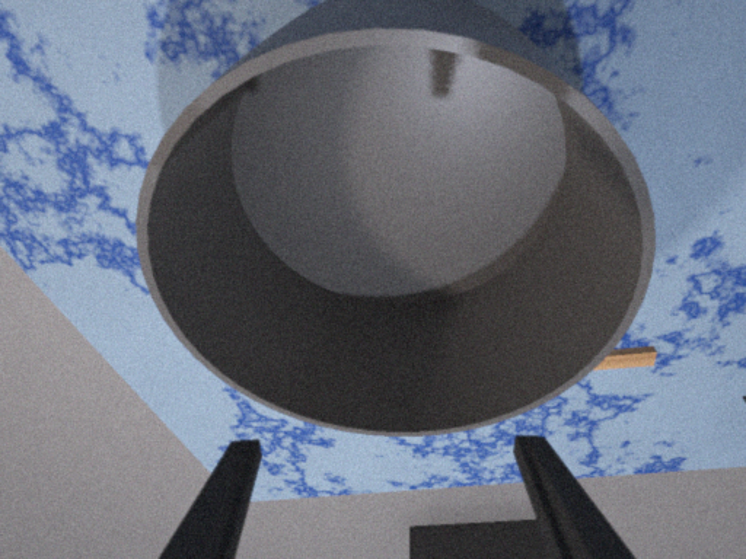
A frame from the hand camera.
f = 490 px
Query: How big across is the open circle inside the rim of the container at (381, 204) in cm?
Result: 13.4
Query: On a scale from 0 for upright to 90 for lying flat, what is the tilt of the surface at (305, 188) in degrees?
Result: 90
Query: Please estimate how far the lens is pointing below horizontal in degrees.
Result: 50
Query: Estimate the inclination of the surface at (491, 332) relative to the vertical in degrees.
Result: 3
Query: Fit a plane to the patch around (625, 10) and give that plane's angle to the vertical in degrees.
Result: 90
